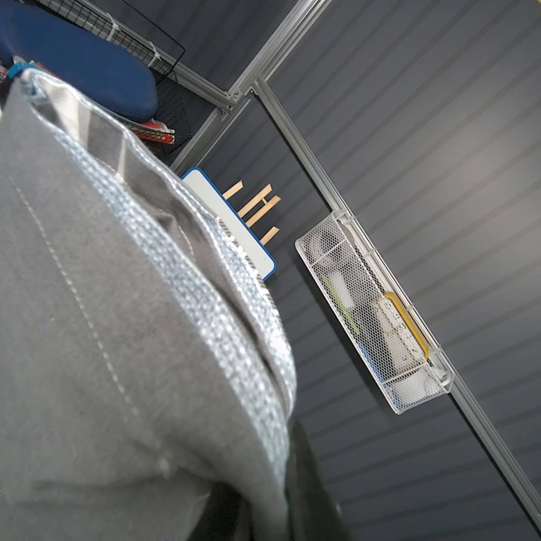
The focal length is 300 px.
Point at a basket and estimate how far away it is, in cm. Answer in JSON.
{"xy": [402, 357], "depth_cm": 61.7}
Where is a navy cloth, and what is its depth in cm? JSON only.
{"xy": [30, 34], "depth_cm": 36.8}
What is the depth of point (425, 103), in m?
0.635
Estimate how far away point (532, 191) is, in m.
0.563
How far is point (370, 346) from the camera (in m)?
0.624
